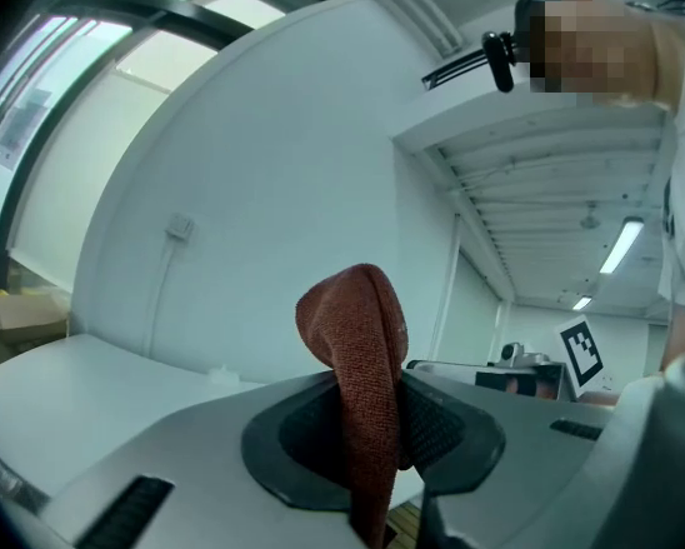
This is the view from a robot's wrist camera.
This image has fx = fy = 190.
If I drew a straight line from pixel 396,145 to the cloth seen at 356,338, how long would it be? -> 149.9 centimeters.
How far is it from pixel 423,223 over to pixel 390,313? -> 146.1 centimeters.
How far from the camera would you say pixel 404,224 is? -> 123.4 centimeters.
